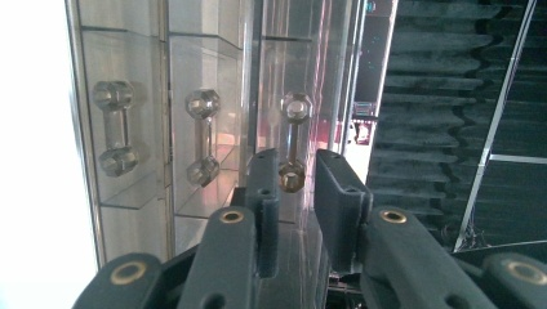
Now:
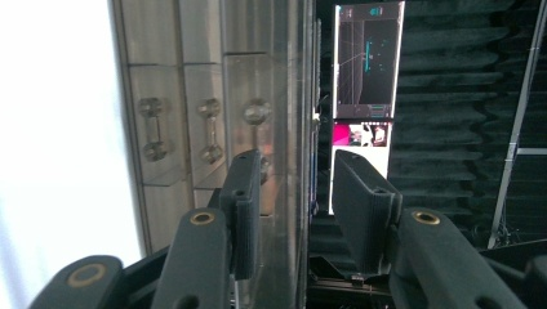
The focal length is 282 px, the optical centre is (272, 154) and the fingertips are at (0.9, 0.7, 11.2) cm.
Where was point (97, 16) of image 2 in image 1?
out of view
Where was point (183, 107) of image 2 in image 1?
[165, 98]
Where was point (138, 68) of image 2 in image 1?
[97, 34]
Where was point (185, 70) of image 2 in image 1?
[170, 43]
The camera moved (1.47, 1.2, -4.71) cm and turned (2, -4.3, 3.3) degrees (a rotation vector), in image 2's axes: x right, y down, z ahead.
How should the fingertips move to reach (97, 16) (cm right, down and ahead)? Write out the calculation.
Match in image 1: out of view, so can't triangulate
Depth by eye ≈ 12.1 cm
Right of the camera = (x - centre x) × depth / focal length = (97 - 272) × 12.1 / 282 = -7.5 cm
Down from the camera = (y - centre y) × depth / focal length = (16 - 154) × 12.1 / 282 = -5.9 cm
From the fingertips = (right, down, depth) - fingertips = (-7.5, -5.9, 12.1) - (0.9, 0.7, 11.2) = (-8.4, -6.6, 0.9) cm
Is that point where the fingertips would close? no
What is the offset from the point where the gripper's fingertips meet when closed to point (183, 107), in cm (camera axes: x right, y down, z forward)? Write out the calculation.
Match in image 1: (165, 98)
Lens distortion: small
With the camera's turn undone = (165, 98) rotated by (-2, 4.3, -3.3) degrees = (186, 115)
Shift in y = 115 - 107 = 8 px, too small to triangulate
Depth by eye ≈ 14.8 cm
Right of the camera = (x - centre x) × depth / focal length = (183 - 272) × 14.8 / 282 = -4.7 cm
Down from the camera = (y - centre y) × depth / focal length = (107 - 154) × 14.8 / 282 = -2.5 cm
From the fingertips = (right, down, depth) - fingertips = (-4.7, -2.5, 14.8) - (0.9, 0.7, 11.2) = (-5.6, -3.2, 3.6) cm
Is that point where the fingertips would close? no
